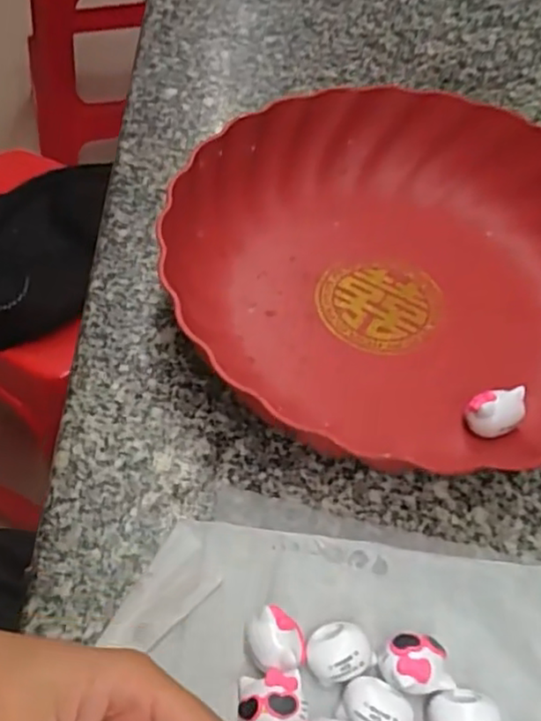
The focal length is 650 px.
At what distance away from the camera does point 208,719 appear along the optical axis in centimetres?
17.0

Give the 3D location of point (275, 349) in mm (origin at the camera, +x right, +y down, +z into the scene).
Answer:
(-1, -4, 353)

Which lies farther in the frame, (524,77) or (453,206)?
(524,77)

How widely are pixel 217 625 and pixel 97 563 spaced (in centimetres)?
5.9

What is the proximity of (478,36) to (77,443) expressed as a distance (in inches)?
17.65

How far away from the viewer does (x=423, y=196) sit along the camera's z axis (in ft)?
1.416

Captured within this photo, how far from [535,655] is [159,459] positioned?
0.586ft

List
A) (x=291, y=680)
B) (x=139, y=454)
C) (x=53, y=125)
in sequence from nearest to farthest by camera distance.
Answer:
1. (x=291, y=680)
2. (x=139, y=454)
3. (x=53, y=125)

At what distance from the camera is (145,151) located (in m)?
0.443

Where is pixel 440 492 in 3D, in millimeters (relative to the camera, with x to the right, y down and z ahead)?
(76, 64, 320)

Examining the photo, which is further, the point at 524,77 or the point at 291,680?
the point at 524,77

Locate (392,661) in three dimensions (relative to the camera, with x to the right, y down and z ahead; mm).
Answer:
(45, 116, 249)

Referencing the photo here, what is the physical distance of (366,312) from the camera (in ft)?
1.237

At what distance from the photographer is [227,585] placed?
27.1 centimetres

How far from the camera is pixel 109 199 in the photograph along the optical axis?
1.341 ft

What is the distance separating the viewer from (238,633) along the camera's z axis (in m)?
0.262

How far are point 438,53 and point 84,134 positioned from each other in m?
1.313

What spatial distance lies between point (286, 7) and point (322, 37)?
51mm

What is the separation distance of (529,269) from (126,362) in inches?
9.23

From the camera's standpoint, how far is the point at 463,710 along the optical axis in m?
0.242

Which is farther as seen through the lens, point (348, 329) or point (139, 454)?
point (348, 329)

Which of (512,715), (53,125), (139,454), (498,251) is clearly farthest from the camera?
(53,125)

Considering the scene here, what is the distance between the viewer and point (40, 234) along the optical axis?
65.0 cm
